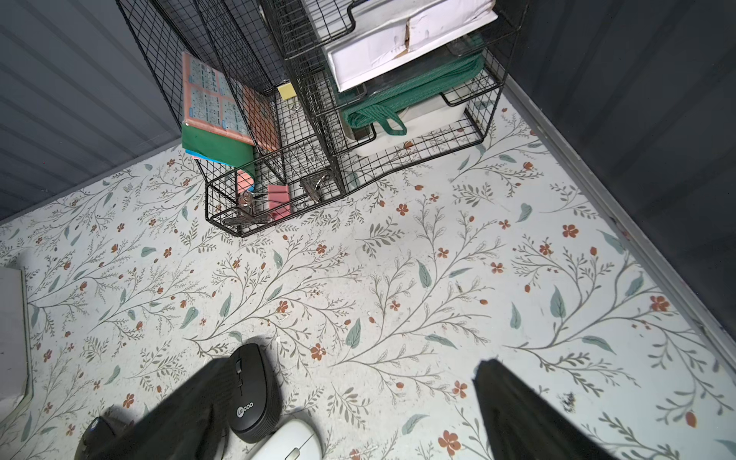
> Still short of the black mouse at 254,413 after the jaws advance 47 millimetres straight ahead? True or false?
true
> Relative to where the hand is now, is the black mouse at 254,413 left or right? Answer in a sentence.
To bring the tool in line with the black mouse at 254,413, nudge it left.
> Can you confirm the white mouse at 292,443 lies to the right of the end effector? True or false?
false
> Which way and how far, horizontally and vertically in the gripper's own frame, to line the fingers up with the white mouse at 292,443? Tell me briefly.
It's 2.8 inches left and 9.0 inches down.
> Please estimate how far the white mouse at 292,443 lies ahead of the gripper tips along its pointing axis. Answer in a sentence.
In the pointing direction, the distance still to close between the jaws and the white mouse at 292,443 is 3.4 inches.
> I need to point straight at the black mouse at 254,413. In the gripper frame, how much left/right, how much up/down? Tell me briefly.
It's 4.6 inches left and 8.6 inches down.
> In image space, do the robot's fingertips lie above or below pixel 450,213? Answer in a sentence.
In the picture, the robot's fingertips are below pixel 450,213.
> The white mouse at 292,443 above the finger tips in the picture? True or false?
False.
